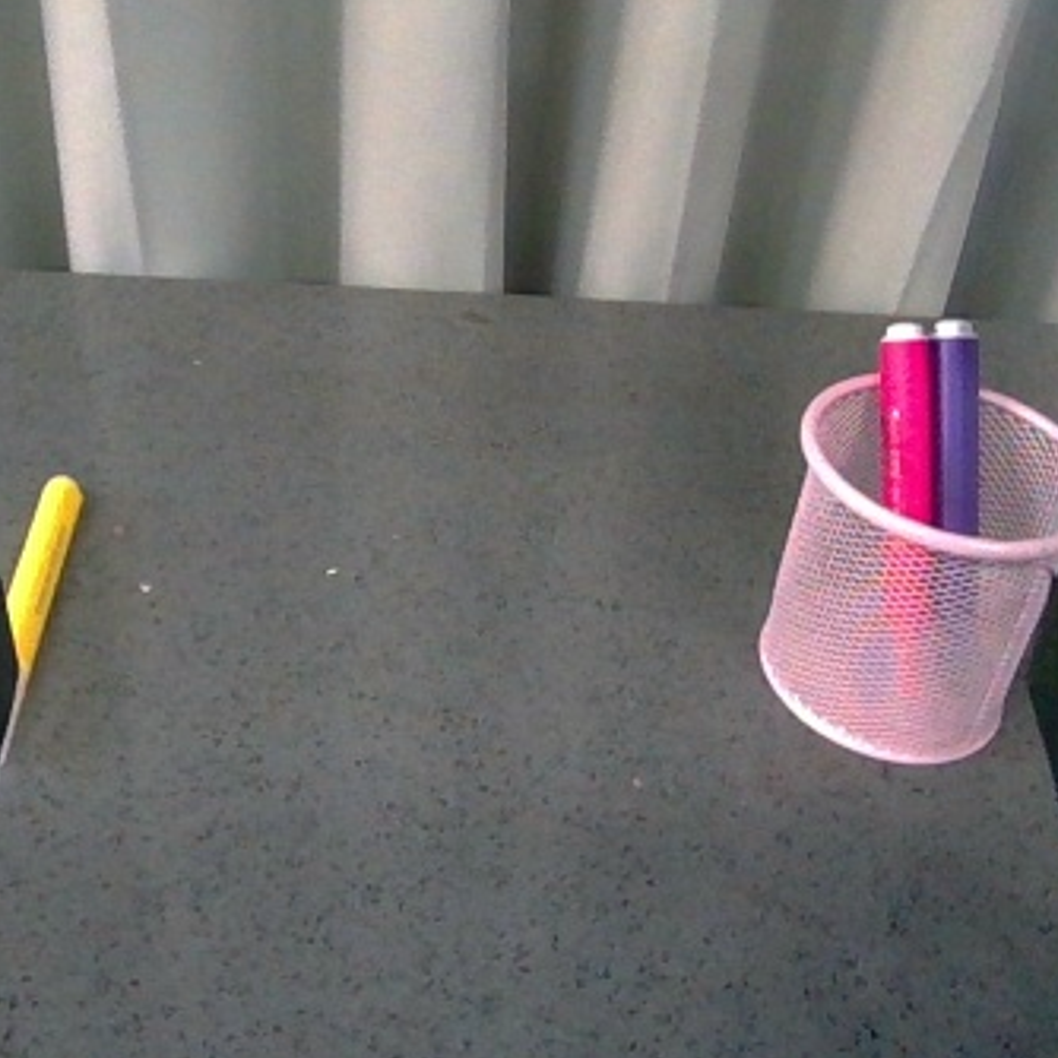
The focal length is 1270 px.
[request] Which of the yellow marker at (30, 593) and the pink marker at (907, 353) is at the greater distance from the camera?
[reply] The yellow marker, I'd say.
